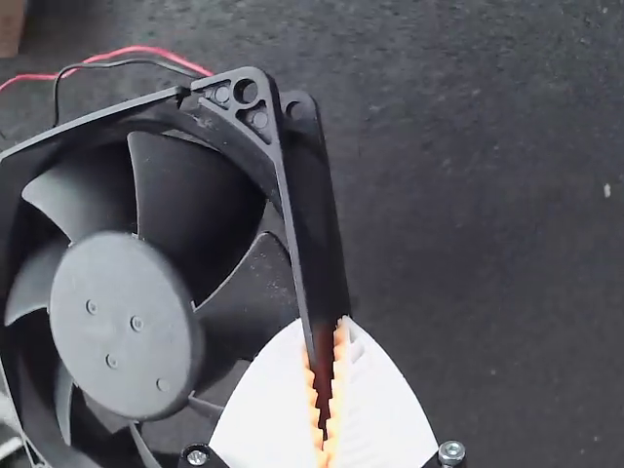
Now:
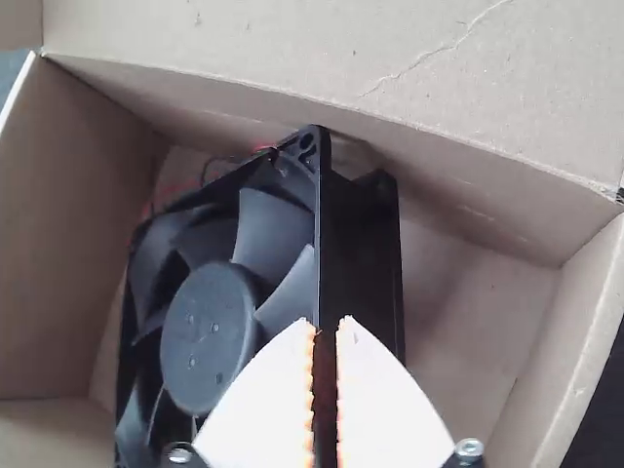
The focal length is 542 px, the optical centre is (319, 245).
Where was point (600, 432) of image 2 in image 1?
out of view
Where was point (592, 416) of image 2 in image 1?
out of view
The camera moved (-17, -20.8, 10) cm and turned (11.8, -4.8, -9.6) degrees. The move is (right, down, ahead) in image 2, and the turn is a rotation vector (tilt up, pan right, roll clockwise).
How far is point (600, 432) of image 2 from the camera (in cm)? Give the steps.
In image 1: out of view, so can't triangulate
Estimated depth ≈ 16.0 cm
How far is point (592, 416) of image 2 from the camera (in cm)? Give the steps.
In image 1: out of view, so can't triangulate
Estimated depth ≈ 16.2 cm
